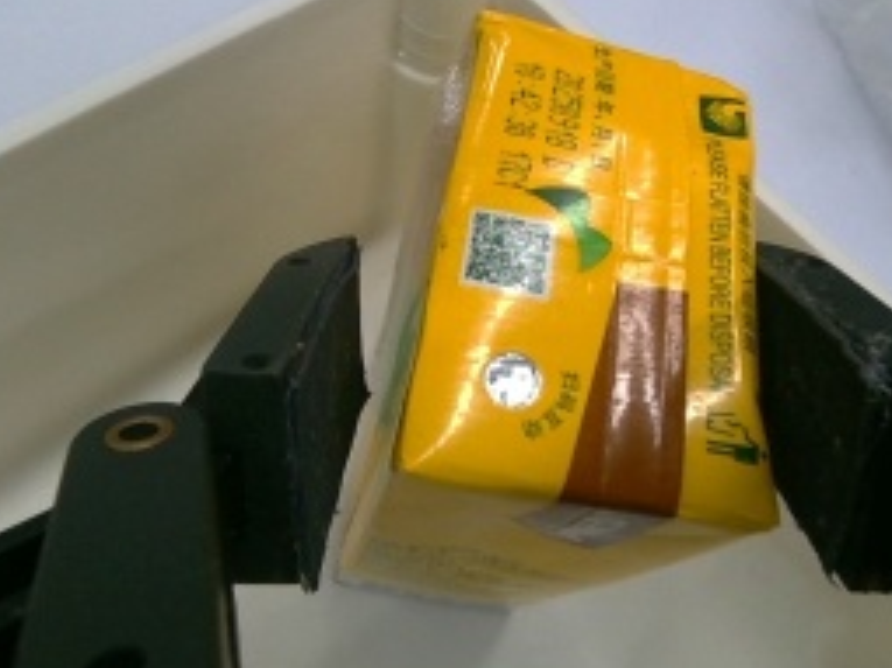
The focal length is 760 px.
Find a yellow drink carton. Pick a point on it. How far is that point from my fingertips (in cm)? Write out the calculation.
Where the fingertips would meet: at (536, 300), depth: about 11.2 cm
Yellow drink carton: at (568, 459), depth: about 7.5 cm
Ahead = object depth - fingertip depth = 7.5 - 11.2 = -3.7 cm
Right of the fingertips: about 0.0 cm
Down from the fingertips: about 1.5 cm
Distance = sqrt(ahead^2 + right^2 + down^2) = sqrt((-3.7)^2 + 0.0^2 + 1.5^2) = 4.0 cm
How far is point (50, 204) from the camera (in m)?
0.12
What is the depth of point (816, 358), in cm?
7.9
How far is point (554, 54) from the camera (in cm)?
9.3
